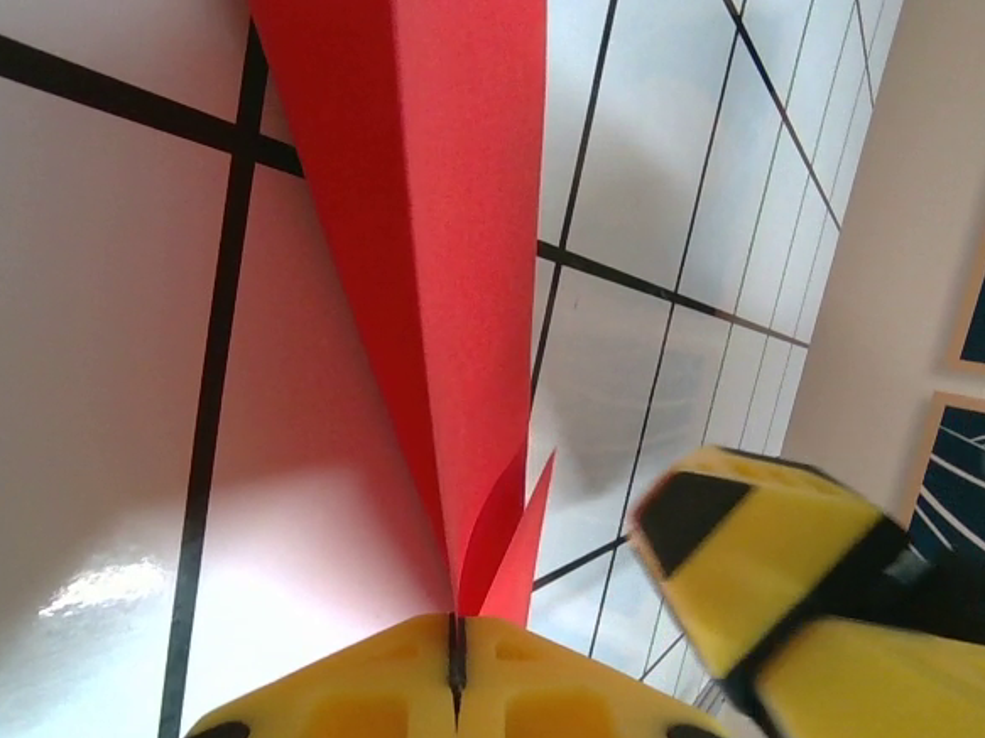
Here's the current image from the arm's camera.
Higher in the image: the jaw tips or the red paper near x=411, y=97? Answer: the red paper near x=411, y=97
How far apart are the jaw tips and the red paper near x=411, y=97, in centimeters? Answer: 8.2 centimeters
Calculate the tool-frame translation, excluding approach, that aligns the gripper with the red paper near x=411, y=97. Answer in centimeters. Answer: left 0.7 centimeters, then up 6.9 centimeters
